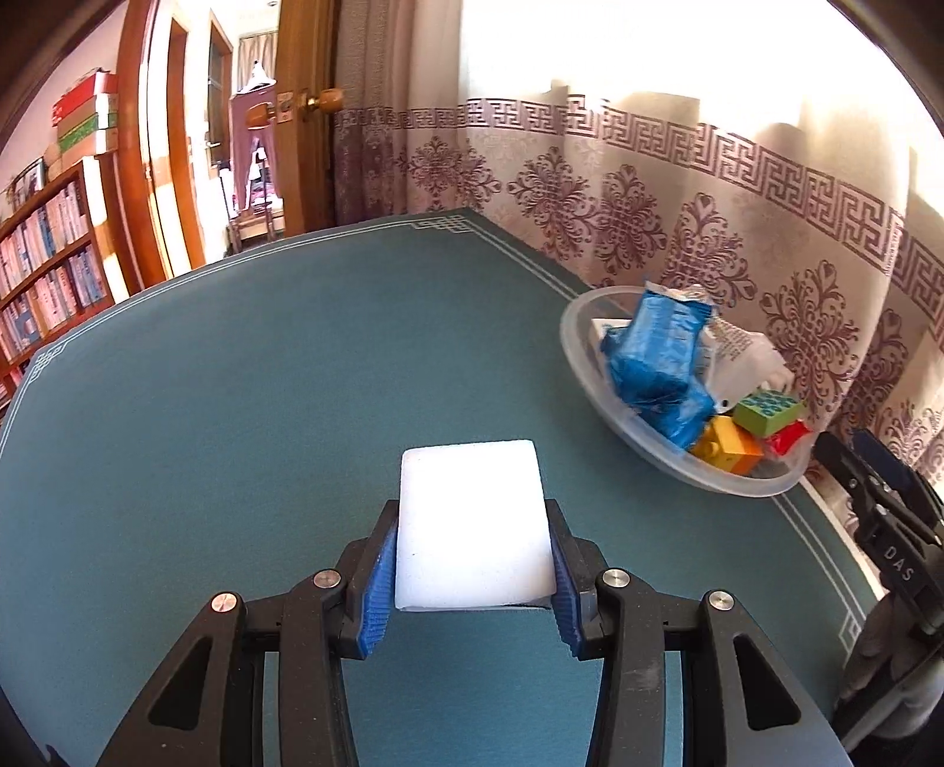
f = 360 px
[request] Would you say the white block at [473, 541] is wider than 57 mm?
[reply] No
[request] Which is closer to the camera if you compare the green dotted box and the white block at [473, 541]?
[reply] The white block
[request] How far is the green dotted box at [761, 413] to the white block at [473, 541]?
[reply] 196 mm
